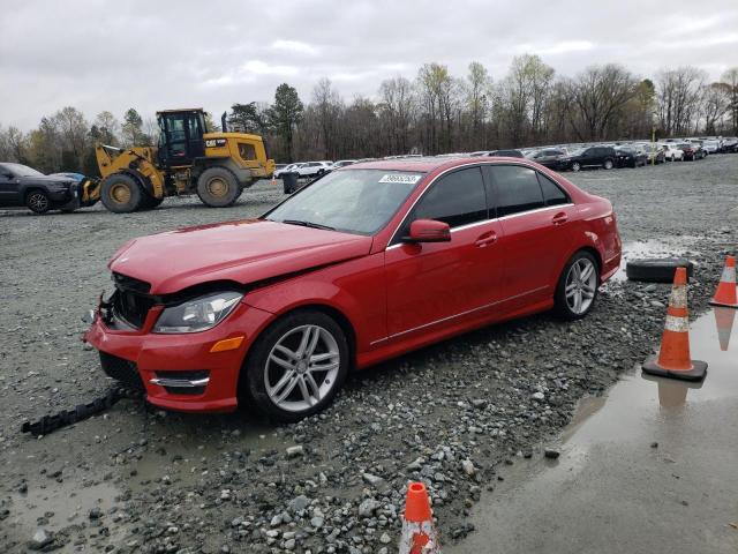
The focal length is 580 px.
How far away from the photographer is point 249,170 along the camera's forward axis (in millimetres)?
19719

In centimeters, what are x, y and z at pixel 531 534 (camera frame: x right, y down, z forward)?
(76, 121, 272)

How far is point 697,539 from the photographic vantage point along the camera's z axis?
2.66 metres

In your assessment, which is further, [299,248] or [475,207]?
[475,207]

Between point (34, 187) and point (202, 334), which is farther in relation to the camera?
point (34, 187)

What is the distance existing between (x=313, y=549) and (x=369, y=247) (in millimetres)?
2003

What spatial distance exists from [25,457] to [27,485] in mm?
343

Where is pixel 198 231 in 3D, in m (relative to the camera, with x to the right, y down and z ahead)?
(-1.32, -0.35, 4.49)

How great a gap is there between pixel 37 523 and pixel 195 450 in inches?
34.1

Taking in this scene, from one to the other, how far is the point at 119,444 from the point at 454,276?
259 cm

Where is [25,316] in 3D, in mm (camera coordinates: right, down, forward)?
(-3838, 445, 6469)

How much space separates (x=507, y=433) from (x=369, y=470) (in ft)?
3.14

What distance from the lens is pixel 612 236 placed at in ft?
19.8

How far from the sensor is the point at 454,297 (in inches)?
177

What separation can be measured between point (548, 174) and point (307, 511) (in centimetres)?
398

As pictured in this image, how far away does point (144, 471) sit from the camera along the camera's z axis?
329 cm

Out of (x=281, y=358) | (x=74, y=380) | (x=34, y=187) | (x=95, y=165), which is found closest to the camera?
(x=281, y=358)

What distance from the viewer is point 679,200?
57.7ft

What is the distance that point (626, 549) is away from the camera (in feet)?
8.57

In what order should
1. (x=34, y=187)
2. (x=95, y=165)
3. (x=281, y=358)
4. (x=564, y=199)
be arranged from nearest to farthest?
(x=281, y=358)
(x=564, y=199)
(x=34, y=187)
(x=95, y=165)

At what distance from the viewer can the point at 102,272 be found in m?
8.87

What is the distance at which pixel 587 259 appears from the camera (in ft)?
18.7

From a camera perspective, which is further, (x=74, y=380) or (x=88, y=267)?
(x=88, y=267)
